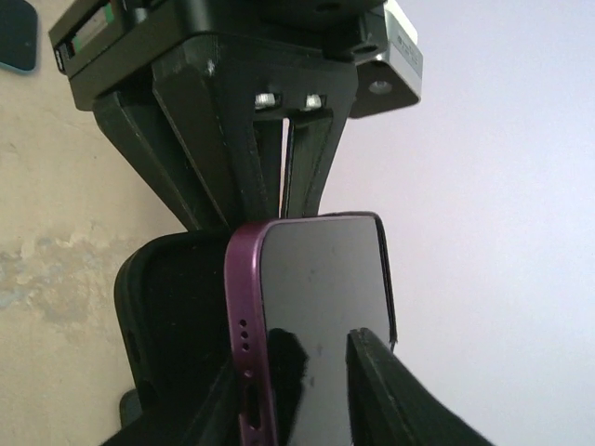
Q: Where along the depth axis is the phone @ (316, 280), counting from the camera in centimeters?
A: Around 10.2 centimeters.
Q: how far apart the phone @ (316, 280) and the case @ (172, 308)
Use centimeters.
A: Around 3.9 centimeters.
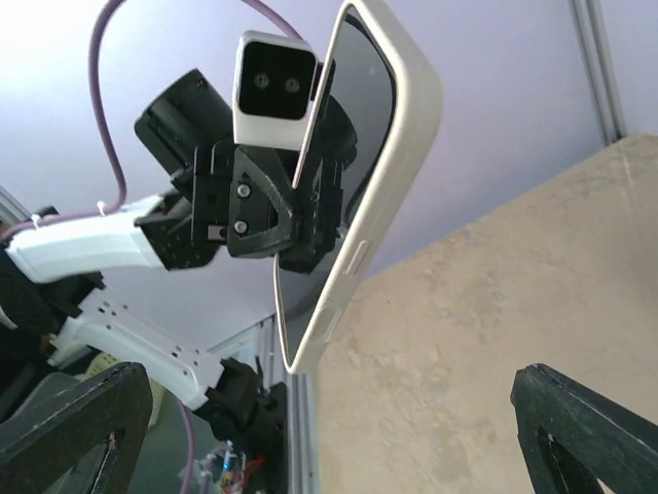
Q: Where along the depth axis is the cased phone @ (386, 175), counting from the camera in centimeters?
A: Around 10.3 centimeters.
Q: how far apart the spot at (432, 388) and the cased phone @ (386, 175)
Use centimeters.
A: Around 49.4 centimeters.
